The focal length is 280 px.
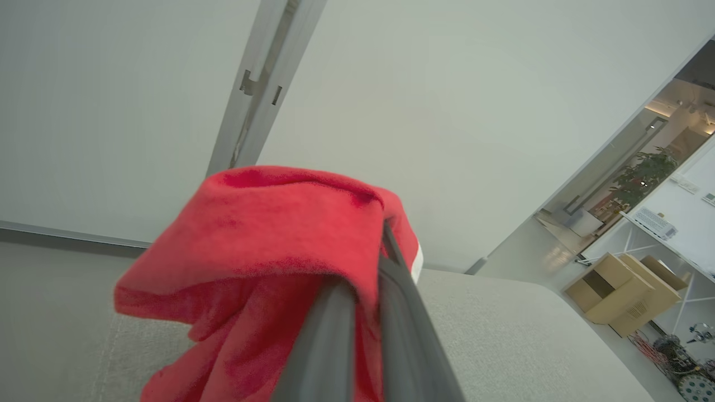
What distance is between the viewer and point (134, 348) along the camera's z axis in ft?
0.721

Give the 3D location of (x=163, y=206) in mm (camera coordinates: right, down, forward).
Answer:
(-396, 15, 557)

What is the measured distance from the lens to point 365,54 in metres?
0.485

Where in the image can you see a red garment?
[263,245]

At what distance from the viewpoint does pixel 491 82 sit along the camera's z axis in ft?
1.938

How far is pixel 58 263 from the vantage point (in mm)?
508

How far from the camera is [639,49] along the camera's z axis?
2.132ft

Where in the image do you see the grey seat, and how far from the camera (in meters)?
(502, 335), 0.470 meters

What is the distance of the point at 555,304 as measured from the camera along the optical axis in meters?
0.719

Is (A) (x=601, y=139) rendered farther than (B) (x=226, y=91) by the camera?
Yes

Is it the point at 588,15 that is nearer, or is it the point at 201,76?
the point at 201,76

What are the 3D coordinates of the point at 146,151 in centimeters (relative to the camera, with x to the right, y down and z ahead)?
(-37.5, -8.7, 47.9)

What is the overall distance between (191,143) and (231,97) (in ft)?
0.375

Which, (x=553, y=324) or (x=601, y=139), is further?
(x=601, y=139)

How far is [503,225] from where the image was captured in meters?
0.990

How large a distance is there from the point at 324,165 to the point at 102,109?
0.388m

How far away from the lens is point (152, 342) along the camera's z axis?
0.225 meters

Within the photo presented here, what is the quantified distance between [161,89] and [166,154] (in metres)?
0.121

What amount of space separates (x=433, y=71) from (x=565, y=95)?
0.398 metres
